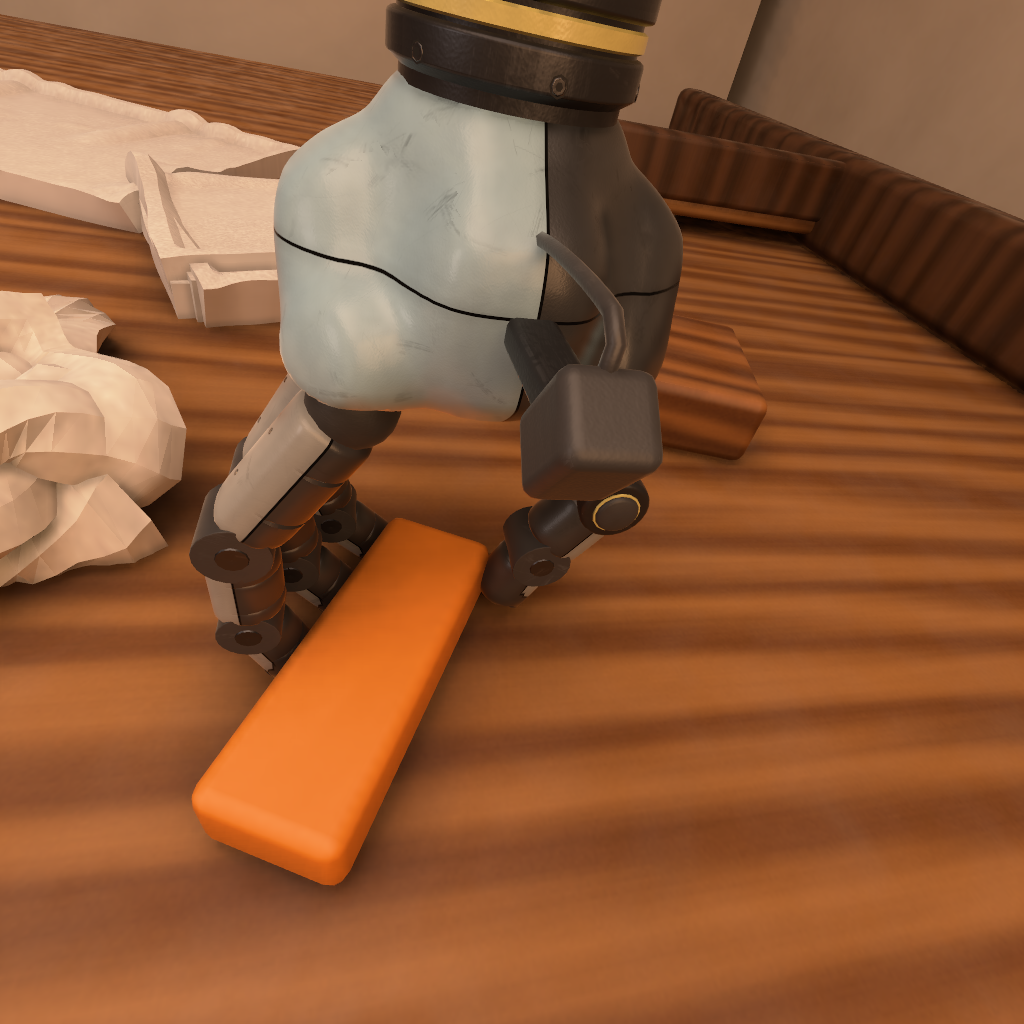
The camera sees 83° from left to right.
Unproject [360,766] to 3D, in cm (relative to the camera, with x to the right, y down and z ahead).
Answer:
(-4.7, 7.9, 18.0)

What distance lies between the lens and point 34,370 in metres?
0.247

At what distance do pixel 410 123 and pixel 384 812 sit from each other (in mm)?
206

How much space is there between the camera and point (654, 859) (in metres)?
0.207

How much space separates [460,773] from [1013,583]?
0.370 meters

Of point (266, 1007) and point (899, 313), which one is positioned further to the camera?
point (899, 313)

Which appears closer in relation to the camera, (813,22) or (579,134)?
(579,134)

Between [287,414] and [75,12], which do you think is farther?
[75,12]

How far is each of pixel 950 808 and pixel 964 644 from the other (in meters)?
0.111

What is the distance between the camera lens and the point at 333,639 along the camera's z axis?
0.213m

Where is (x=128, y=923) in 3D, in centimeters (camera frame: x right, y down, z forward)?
(-11.2, 12.0, 16.8)

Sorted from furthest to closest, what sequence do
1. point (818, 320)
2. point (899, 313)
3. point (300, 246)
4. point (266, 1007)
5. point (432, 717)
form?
point (899, 313), point (818, 320), point (432, 717), point (266, 1007), point (300, 246)

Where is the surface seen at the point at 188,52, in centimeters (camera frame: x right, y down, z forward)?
(-69.4, -98.5, 123.8)

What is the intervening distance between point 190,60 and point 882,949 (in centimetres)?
164.5

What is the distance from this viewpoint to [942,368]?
2.052 ft

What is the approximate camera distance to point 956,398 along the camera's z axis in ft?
1.871

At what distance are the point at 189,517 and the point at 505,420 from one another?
0.205 meters

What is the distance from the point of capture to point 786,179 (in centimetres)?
82.1

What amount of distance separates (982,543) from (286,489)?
17.59 inches

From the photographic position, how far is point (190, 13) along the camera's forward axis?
1375 millimetres

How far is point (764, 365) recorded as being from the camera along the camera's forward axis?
21.55 inches

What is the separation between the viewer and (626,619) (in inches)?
11.29

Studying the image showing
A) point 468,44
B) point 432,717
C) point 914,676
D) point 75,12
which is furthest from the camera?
point 75,12
